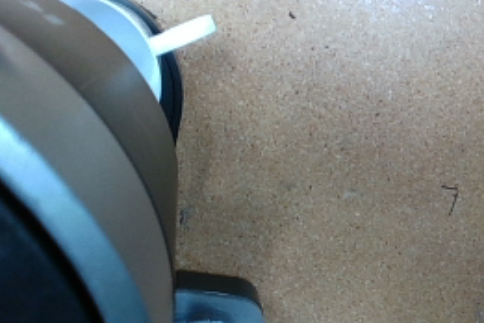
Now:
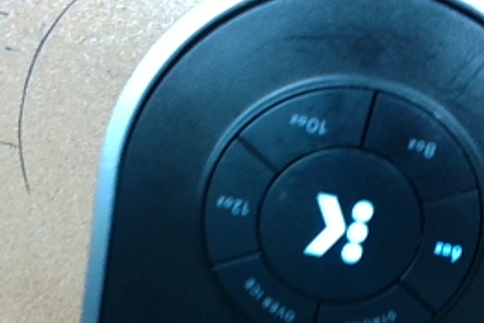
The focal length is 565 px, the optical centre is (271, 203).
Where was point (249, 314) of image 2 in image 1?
out of view
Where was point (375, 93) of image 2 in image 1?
out of view
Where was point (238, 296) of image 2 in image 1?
out of view
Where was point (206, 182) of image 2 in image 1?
out of view
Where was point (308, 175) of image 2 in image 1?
out of view
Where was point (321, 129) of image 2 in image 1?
out of view
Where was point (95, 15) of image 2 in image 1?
out of view
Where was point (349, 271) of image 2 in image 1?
out of view
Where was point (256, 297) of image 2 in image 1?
out of view
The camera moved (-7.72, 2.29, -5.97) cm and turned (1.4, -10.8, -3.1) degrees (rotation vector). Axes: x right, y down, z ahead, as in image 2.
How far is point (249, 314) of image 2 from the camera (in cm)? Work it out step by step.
Match in image 1: out of view, so can't triangulate
Estimated depth ≈ 14.4 cm
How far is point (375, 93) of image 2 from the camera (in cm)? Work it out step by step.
Match in image 1: out of view, so can't triangulate
Estimated depth ≈ 12.6 cm
